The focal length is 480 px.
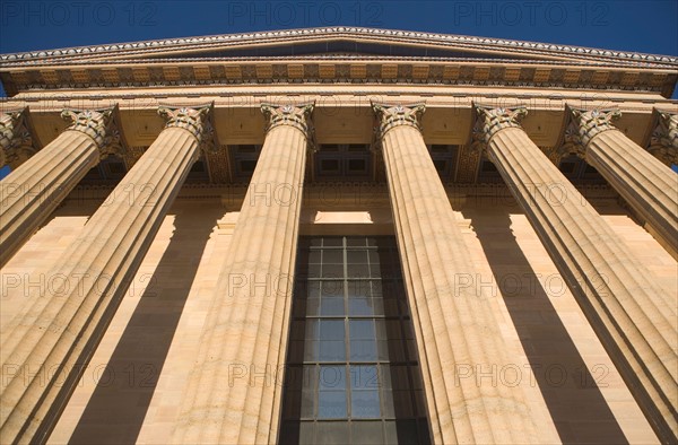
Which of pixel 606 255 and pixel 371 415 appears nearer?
pixel 606 255

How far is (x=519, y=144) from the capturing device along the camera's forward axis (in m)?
18.4

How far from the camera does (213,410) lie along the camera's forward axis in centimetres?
919

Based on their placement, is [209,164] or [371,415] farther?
[209,164]

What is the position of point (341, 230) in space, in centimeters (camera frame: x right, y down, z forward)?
(14, 41, 2334)

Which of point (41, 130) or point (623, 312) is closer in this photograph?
point (623, 312)

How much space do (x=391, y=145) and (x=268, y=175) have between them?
520cm

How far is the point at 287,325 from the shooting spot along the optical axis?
39.2 feet

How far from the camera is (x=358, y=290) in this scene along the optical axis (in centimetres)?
2039

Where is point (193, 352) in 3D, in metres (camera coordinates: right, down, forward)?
(-5.07, 4.56, 16.84)

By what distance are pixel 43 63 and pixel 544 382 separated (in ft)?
83.4

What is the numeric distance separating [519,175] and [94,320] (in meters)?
14.1

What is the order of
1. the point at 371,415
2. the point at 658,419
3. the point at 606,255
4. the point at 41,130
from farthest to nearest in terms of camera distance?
1. the point at 41,130
2. the point at 371,415
3. the point at 606,255
4. the point at 658,419

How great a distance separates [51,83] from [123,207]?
41.2 feet

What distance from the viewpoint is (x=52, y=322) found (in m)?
10.9

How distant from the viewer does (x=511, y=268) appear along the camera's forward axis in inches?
822

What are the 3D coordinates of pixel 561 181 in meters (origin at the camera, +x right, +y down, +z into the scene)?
(7.41, -1.38, 16.11)

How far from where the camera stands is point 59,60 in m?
23.2

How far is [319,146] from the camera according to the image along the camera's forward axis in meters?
23.7

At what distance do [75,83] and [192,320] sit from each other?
13.3m

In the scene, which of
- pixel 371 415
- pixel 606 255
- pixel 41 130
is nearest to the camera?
pixel 606 255

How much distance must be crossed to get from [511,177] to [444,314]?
8.17 metres

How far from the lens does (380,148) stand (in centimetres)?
2097
